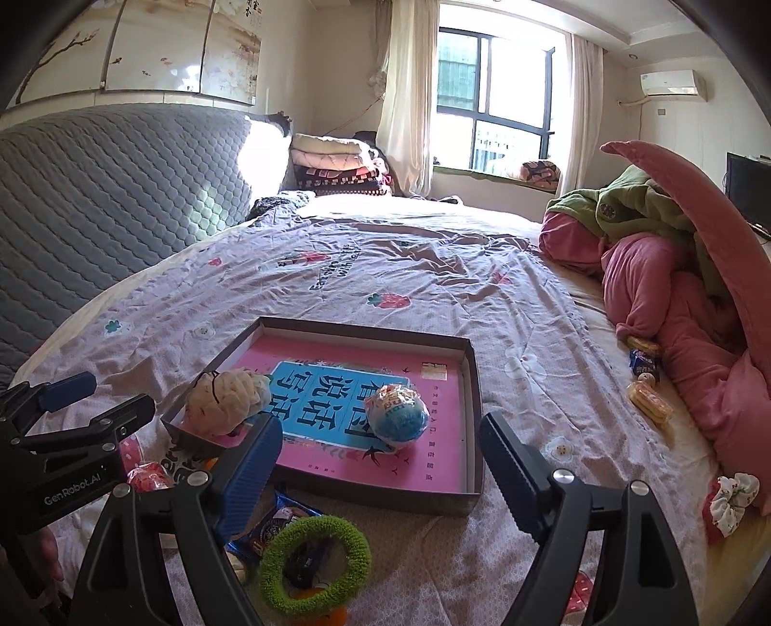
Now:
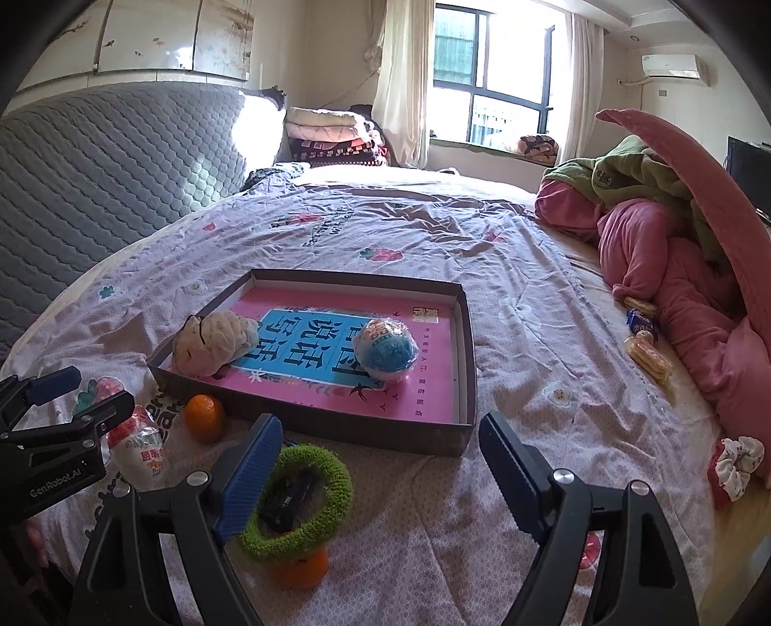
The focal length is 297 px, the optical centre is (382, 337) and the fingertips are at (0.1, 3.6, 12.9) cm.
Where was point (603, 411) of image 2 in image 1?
[603, 464]
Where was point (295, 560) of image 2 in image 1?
[320, 616]
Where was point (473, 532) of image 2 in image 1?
[478, 587]
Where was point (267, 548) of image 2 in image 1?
[295, 608]
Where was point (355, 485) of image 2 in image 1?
[371, 546]
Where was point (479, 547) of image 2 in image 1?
[483, 599]
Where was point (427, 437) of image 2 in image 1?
[437, 501]
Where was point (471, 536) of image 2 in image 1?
[476, 590]
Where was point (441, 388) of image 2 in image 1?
[450, 451]
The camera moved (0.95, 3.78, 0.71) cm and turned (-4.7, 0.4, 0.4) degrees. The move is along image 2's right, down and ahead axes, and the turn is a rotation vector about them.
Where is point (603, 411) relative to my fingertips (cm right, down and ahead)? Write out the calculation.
In image 1: (603, 464)
Lens distortion: too large to triangulate
Estimated depth ≈ 23.1 cm
Right of the camera ≈ 22.3 cm
Down from the camera ≈ 7.5 cm
Offset = (right, down, depth) − fingertips = (22.3, 7.5, 23.1) − (0.1, 3.6, 12.9) = (22.2, 3.9, 10.2) cm
Between the fingers? no
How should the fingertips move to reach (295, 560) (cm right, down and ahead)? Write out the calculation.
In image 1: (320, 616)
Lens distortion: noticeable, but triangulation still works here
Without the rotation = (320, 616) rotated by (4.7, -0.4, -0.4) degrees = (324, 574)
Shift in x = 324 − 295 = 29 px
Pixels from centre = 324 − 382 = -58 px
Depth = (focal length × move right − pixels from centre × move ahead) / shift = (297 × 0.95 − (-58) × 0.71) / 29 = (282.15 − (-41.18)) / 29 = 323.33 / 29 = 11.1 cm
Right of the camera ≈ -4.3 cm
Down from the camera ≈ 11.0 cm
Offset = (right, down, depth) − fingertips = (-4.3, 11.0, 11.1) − (0.1, 3.6, 12.9) = (-4.4, 7.4, -1.8) cm
Between the fingers? no
